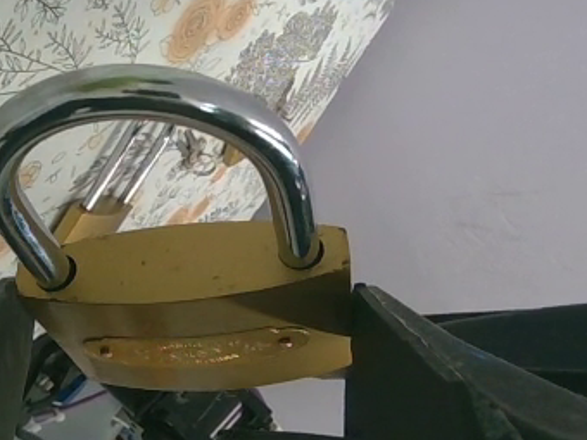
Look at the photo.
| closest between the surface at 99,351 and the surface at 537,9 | The surface at 99,351 |
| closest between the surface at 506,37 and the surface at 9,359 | The surface at 9,359 |
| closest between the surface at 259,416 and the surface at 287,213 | The surface at 287,213 |
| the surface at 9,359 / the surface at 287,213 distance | 6.2 centimeters |
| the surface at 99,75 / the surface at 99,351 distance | 7.1 centimeters |
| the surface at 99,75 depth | 9.1 centimeters |
